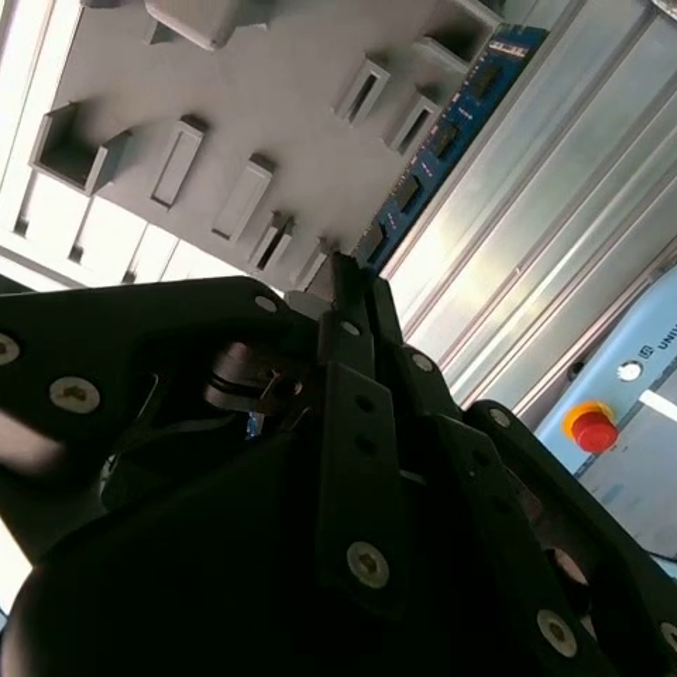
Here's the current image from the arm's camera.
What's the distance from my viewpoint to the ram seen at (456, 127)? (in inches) 5.9 in
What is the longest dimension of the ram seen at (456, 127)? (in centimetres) 7.4 cm
